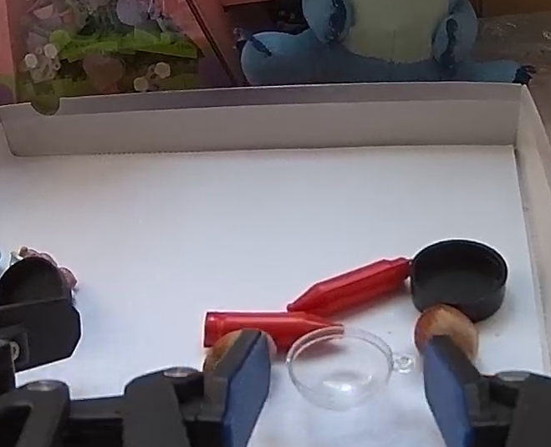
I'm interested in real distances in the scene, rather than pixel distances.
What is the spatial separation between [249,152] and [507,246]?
143mm

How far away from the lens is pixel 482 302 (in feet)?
0.63

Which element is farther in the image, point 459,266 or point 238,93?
point 238,93

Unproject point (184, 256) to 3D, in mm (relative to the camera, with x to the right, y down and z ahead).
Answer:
(-37, 13, 253)

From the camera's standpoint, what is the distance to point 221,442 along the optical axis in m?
0.09

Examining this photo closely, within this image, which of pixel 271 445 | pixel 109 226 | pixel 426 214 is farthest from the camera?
pixel 109 226

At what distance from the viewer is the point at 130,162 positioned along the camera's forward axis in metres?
0.33

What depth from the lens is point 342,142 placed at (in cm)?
30.4

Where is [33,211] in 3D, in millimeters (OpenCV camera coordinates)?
(-123, -5, 300)

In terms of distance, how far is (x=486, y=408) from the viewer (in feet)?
0.30

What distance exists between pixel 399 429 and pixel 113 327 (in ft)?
0.36

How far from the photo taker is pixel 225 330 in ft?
0.66

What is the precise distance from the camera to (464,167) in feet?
0.90

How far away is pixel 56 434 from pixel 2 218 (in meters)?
0.25

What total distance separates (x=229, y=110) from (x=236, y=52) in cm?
6.2

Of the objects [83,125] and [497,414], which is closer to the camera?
[497,414]

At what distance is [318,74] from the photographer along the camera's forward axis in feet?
1.06
